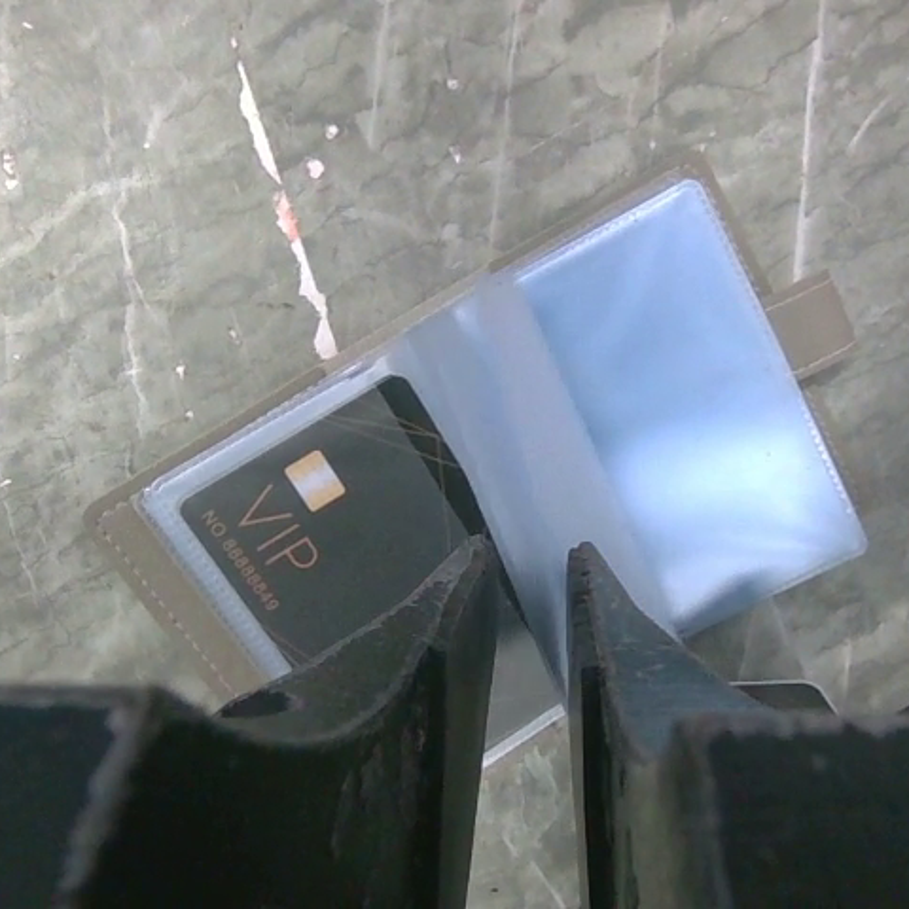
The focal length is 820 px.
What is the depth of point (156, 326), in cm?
17.2
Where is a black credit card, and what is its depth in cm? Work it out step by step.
Position in the image: (328, 525)
Edge pixels: (233, 588), (451, 455)
Apparent size = √((451 − 233)² + (588 − 455)²) = 255 px
Real size ≈ 5.8 cm
Distance from the camera = focal length × real size / apparent size = 820 × 5.8 / 255 = 18.7 cm
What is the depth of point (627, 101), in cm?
19.2
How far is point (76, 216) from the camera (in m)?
0.166
